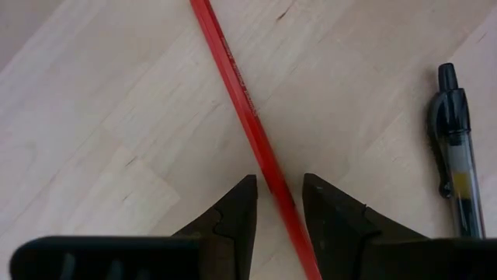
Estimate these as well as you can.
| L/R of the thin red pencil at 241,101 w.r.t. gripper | Left. |
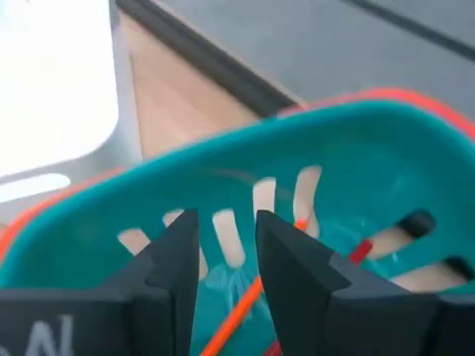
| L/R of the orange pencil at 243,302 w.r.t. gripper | Right. |
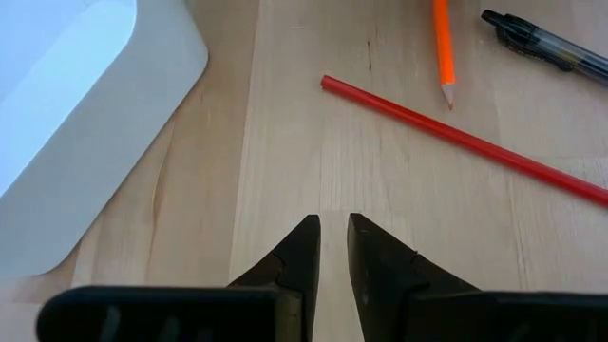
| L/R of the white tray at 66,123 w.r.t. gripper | Left. |
